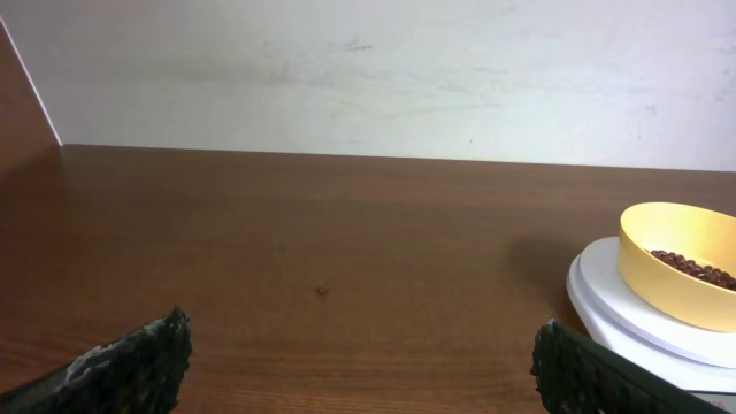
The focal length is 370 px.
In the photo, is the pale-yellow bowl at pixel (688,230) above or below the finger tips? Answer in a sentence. In the photo, the pale-yellow bowl at pixel (688,230) is above the finger tips.
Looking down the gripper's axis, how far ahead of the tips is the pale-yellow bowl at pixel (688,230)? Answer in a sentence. The forward distance from the fingertips along the gripper's axis to the pale-yellow bowl is 8.5 inches.
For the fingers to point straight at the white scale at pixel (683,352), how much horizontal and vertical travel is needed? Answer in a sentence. For a straight-on approach to the white scale, shift the end effector 8.9 inches right and 5.4 inches down.
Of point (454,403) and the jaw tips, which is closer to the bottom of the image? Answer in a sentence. Point (454,403) is closer to the bottom edge than the jaw tips.
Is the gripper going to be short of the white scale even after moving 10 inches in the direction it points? No
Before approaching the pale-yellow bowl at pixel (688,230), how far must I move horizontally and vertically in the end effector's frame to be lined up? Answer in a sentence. The in-plane displacement from the gripper axis to the pale-yellow bowl at pixel (688,230) amounts to 11.1 inches right and 3.5 inches down.
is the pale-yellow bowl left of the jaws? No
